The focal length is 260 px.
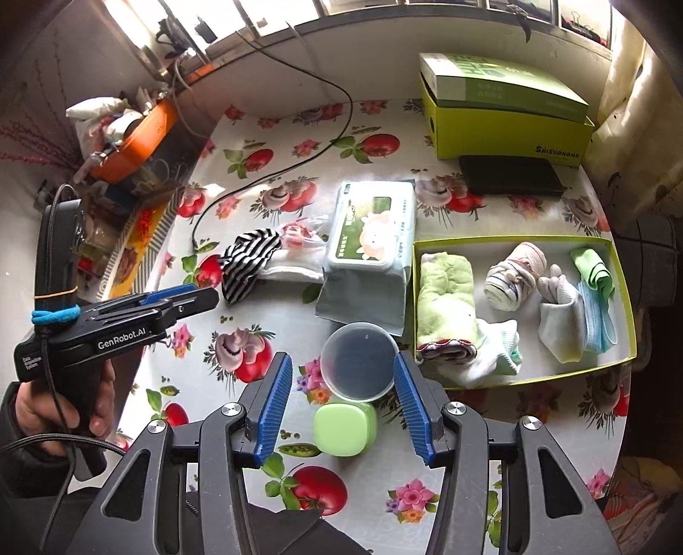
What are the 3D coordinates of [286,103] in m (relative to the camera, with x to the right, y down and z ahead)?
(-0.122, -0.416, 0.470)

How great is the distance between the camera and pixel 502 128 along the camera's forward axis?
0.869 ft

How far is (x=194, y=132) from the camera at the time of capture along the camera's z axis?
506mm

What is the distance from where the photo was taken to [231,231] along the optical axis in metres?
0.41

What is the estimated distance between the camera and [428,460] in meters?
0.07

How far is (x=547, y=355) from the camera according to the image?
0.21 metres

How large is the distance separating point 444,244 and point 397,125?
0.943ft

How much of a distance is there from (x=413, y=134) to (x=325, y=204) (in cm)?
20.8

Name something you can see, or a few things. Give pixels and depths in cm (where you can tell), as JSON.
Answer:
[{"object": "wipes pack", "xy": [371, 239], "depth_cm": 24.9}, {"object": "blue face mask", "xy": [597, 316]}, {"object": "yellow-green tray", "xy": [512, 243], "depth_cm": 24.5}, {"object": "green case", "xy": [345, 431], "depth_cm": 19.8}, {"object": "green towel", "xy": [445, 299], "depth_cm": 23.1}, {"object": "clear round tub", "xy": [358, 362]}]

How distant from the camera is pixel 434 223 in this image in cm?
31.1

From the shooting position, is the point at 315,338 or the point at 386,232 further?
the point at 315,338

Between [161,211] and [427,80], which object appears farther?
[161,211]

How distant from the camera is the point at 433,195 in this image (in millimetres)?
327

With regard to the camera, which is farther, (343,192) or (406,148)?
(406,148)

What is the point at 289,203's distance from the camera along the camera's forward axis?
0.39 meters

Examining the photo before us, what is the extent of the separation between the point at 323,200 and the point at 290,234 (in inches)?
3.84

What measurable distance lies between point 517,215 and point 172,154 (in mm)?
757

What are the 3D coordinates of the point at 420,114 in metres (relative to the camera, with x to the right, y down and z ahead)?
(0.151, -0.336, 0.403)
